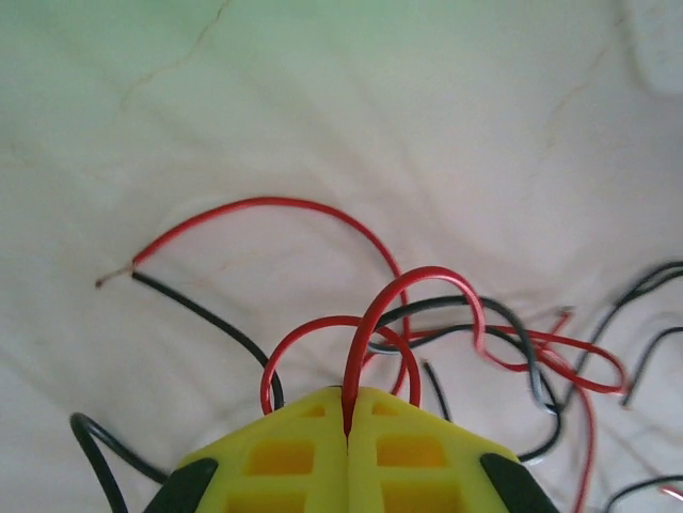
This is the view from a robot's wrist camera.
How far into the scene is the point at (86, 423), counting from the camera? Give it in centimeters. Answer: 14.0cm
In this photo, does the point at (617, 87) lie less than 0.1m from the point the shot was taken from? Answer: No
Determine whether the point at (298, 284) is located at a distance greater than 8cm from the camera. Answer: Yes
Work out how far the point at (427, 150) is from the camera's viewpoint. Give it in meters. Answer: 0.184m
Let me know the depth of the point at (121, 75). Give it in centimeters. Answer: 14.4cm
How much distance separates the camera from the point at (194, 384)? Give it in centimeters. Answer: 15.2cm
